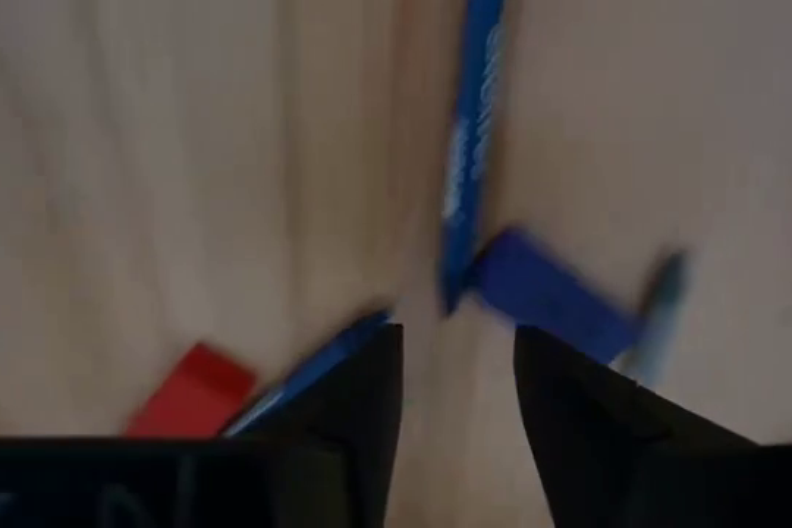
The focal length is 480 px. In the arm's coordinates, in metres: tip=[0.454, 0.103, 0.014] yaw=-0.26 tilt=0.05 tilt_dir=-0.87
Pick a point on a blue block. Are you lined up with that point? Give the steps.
Blue block: pixel (553, 294)
Going straight down, the gripper lands at: (458, 309)
Gap right in the picture ≈ 0.025 m
Gap up in the picture ≈ 0.004 m
Picture right, in the arm's axes = (cos(yaw), sin(yaw)) = (cos(-0.26), sin(-0.26)) = (0.966, -0.257)
Picture up, in the arm's axes = (-sin(yaw), cos(yaw)) = (0.257, 0.966)
Move = gap right · picture right + gap up · picture up = 0.025 · (0.966, -0.257) + 0.004 · (0.257, 0.966) = (0.025, -0.003) m
Goal = tip + move = (0.454, 0.103) + (0.025, -0.003) = (0.479, 0.100) m
Length of the move = √(0.025² + (-0.003)²) = 0.025 m
Lined up (within 0.02 m)? 0.025 ≥ 0.02, so no
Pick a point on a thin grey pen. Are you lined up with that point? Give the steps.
Thin grey pen: pixel (657, 317)
Going straight down, the gripper lands at: (458, 309)
Gap right in the picture ≈ 0.059 m
Gap up in the picture ≈ -0.007 m
Picture right, in the arm's axes = (cos(yaw), sin(yaw)) = (cos(-0.26), sin(-0.26)) = (0.966, -0.257)
Picture up, in the arm's axes = (-sin(yaw), cos(yaw)) = (0.257, 0.966)
Move = gap right · picture right + gap up · picture up = 0.059 · (0.966, -0.257) + (-0.007) · (0.257, 0.966) = (0.055, -0.022) m
Goal = tip + move = (0.454, 0.103) + (0.055, -0.022) = (0.509, 0.081) m
Length of the move = √(0.055² + (-0.022)²) = 0.059 m
Lined up (within 0.02 m)? 0.059 ≥ 0.02, so no
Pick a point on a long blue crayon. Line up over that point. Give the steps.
Long blue crayon: pixel (474, 147)
Going straight down, the gripper lands at: (458, 309)
Gap right in the picture ≈ 0.002 m
Gap up in the picture ≈ 0.043 m
Picture right, in the arm's axes = (cos(yaw), sin(yaw)) = (cos(-0.26), sin(-0.26)) = (0.966, -0.257)
Picture up, in the arm's axes = (-sin(yaw), cos(yaw)) = (0.257, 0.966)
Move = gap right · picture right + gap up · picture up = 0.002 · (0.966, -0.257) + 0.043 · (0.257, 0.966) = (0.013, 0.041) m
Goal = tip + move = (0.454, 0.103) + (0.013, 0.041) = (0.467, 0.144) m
Length of the move = √(0.013² + 0.041²) = 0.043 m
Lined up already (within 0.02 m)? 0.043 ≥ 0.02, so no
